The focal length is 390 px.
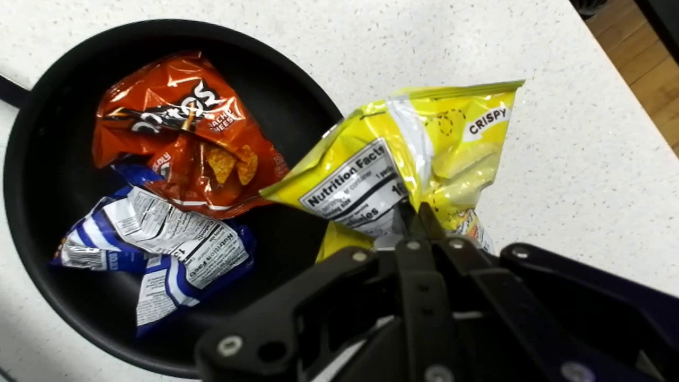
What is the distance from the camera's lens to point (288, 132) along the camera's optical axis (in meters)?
0.331

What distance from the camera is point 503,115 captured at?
0.164 metres

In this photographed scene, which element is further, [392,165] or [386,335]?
[392,165]

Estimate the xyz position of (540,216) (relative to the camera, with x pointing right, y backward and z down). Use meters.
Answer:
(0.175, -0.343, 0.027)

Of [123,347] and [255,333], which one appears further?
[123,347]

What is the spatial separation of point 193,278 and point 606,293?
27.3 cm

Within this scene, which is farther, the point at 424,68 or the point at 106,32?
the point at 424,68

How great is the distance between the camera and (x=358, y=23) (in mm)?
314

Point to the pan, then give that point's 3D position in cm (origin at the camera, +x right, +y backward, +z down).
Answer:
(297, 106), at (-3.8, -32.2, -6.7)

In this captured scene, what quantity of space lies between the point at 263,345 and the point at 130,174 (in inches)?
10.81

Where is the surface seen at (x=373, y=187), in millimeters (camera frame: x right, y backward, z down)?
(13, -164, 0)

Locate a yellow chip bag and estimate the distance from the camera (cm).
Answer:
[451,132], 16.2 cm

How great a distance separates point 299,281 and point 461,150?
93 millimetres

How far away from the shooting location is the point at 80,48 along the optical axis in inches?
10.46

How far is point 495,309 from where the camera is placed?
0.087 m

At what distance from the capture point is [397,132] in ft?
0.520

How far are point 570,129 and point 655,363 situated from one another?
28.2 cm

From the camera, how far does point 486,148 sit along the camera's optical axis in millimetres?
164

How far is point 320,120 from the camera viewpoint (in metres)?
0.318
